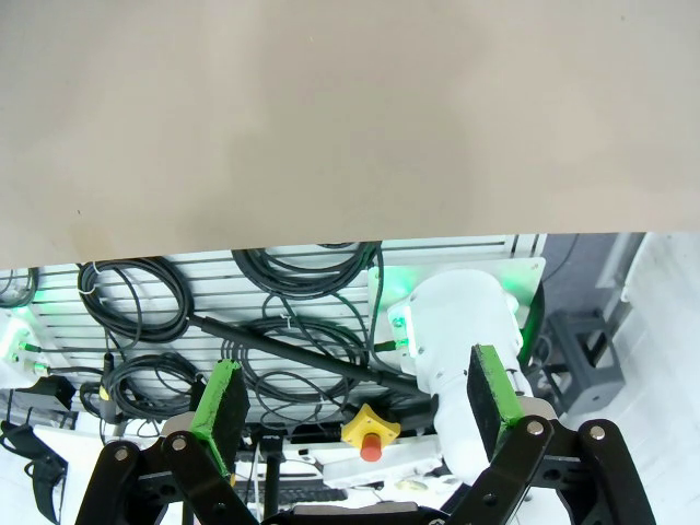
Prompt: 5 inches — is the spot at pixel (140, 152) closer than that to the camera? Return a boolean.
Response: false

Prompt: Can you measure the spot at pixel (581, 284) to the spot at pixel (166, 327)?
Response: 65.2 inches

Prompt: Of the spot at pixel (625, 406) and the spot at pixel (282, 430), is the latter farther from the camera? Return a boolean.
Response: false

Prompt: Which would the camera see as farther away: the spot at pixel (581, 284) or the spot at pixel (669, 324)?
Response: the spot at pixel (581, 284)

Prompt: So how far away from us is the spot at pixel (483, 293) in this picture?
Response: 19.1 inches

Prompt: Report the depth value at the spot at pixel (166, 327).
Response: 21.7 inches

